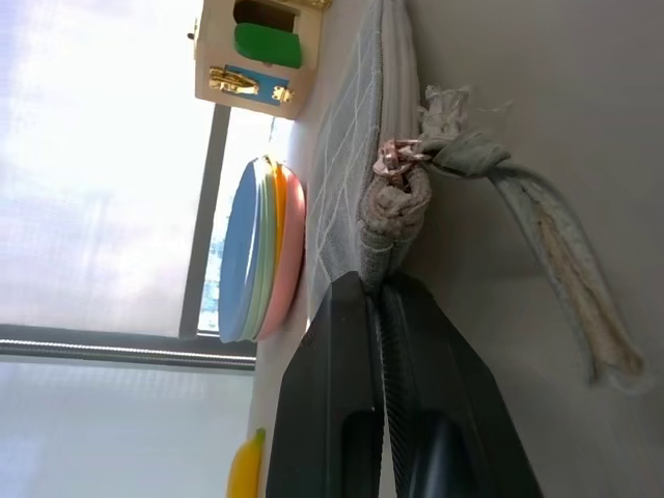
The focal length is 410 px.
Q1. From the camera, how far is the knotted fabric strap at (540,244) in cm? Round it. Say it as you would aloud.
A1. Eight centimetres.

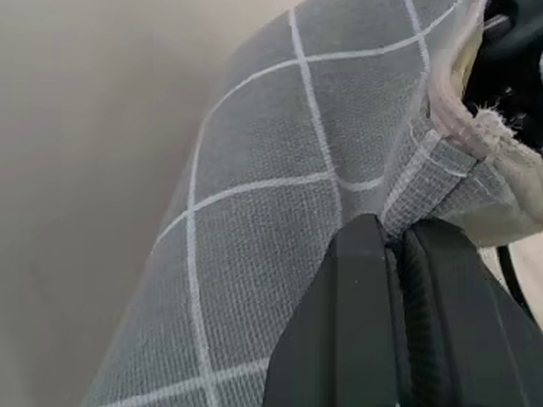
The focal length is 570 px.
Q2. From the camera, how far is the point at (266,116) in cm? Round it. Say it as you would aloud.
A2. Fifteen centimetres.

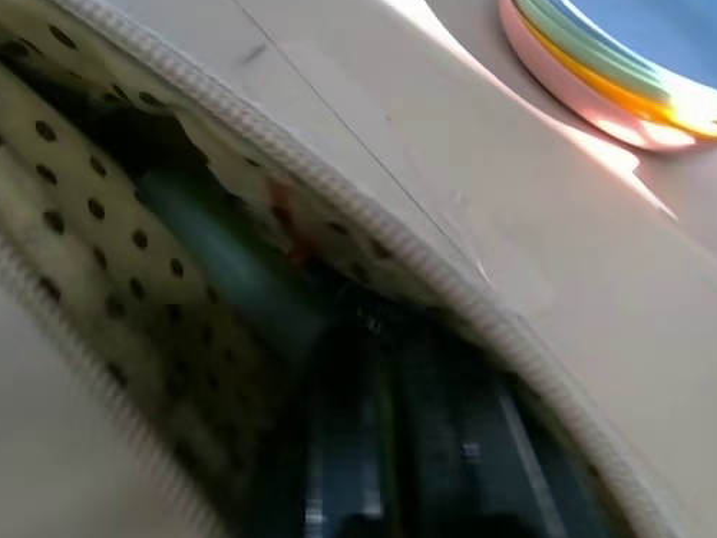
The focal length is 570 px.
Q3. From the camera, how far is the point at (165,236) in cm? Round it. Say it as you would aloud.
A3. Ten centimetres.

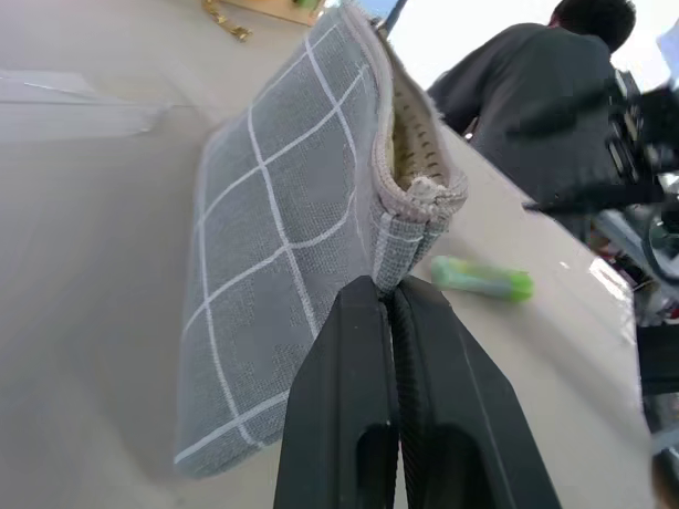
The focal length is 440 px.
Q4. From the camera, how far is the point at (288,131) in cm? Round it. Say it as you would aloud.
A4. Nineteen centimetres.

